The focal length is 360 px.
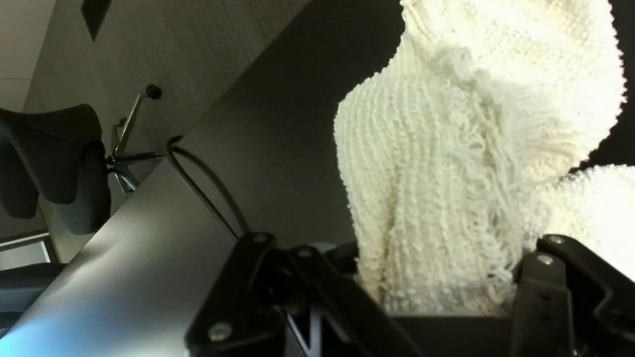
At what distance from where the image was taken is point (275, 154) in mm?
348

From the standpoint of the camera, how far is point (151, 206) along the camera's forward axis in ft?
1.76

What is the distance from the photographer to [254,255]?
0.12m

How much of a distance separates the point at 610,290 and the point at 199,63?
1929 mm

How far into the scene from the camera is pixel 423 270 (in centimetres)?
12.2

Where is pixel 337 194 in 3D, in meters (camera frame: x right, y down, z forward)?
(0.015, 0.012, 0.307)

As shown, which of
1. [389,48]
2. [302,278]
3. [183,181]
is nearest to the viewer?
[302,278]

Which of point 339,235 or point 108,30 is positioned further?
point 108,30

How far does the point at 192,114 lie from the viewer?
190.7 cm

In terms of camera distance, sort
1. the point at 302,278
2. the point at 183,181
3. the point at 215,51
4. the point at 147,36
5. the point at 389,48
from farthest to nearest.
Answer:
the point at 147,36 > the point at 215,51 > the point at 183,181 > the point at 389,48 > the point at 302,278

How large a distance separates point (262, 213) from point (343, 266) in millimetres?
259

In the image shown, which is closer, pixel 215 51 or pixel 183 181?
pixel 183 181

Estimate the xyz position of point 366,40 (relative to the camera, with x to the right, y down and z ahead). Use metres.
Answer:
(0.033, -0.100, 0.260)

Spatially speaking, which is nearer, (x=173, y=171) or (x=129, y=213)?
(x=173, y=171)

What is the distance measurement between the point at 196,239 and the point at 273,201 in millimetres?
166

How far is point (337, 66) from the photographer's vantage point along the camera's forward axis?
10.99 inches

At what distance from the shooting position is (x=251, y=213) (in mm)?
392

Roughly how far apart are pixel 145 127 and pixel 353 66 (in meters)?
2.30

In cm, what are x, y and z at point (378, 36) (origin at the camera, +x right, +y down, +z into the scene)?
(4.1, -10.0, 25.4)

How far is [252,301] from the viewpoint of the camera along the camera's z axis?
9.7cm

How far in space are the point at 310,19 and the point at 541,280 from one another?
9.97 inches

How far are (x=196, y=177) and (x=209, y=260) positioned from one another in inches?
4.23

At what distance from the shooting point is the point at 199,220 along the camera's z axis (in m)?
0.46
